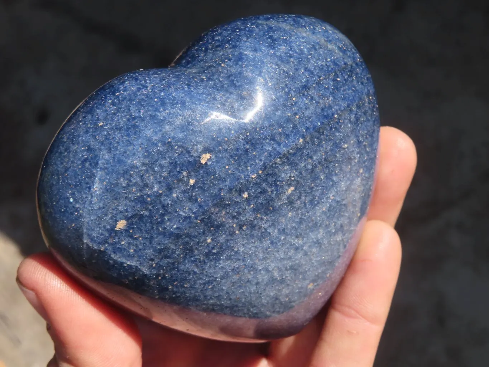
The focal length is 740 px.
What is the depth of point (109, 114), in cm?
20.3
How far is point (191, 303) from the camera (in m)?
0.207
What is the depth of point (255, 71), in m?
0.210
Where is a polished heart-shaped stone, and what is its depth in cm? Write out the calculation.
Pixel: (220, 179)
Opposite edges: (73, 274), (369, 81)
Apparent size = sqrt((369 - 73)^2 + (274 - 81)^2) = 353 px
Physical size ≈ 9.8 cm
Distance from the camera = focal length * physical size / apparent size = 740 * 9.8 / 353 = 20.5 cm
